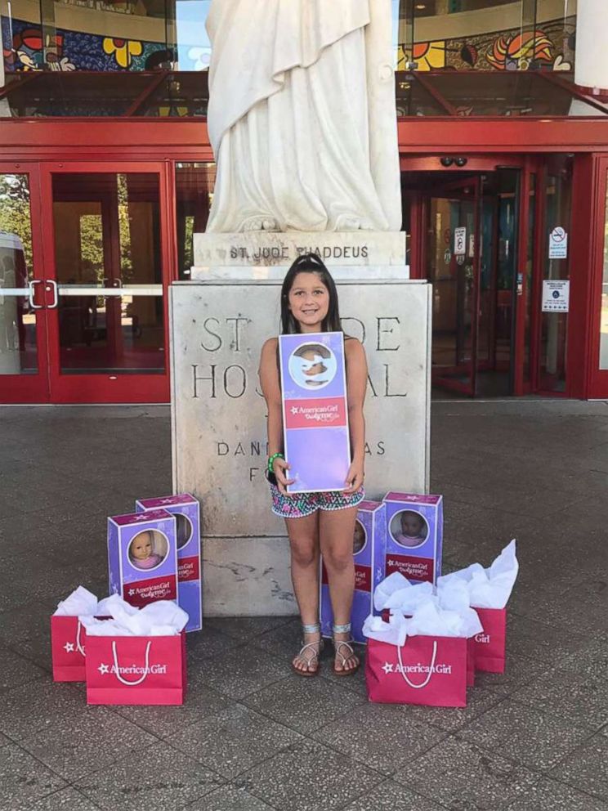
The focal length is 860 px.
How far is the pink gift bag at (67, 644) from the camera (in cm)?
313.3
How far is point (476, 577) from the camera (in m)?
3.162
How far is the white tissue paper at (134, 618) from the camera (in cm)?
299.8
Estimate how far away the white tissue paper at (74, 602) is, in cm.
313.1
